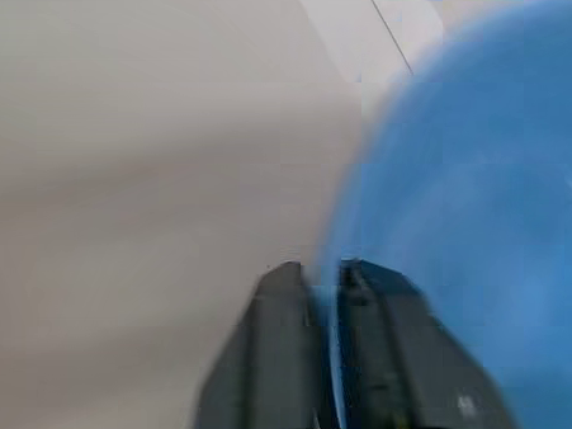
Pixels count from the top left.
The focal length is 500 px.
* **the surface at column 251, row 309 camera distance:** 75 millimetres.
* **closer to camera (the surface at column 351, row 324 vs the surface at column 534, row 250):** The surface at column 351, row 324.
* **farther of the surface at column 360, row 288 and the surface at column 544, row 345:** The surface at column 544, row 345.
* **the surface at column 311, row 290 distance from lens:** 82 millimetres.
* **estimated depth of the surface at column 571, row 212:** 135 millimetres.
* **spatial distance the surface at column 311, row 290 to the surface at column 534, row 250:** 79 millimetres.
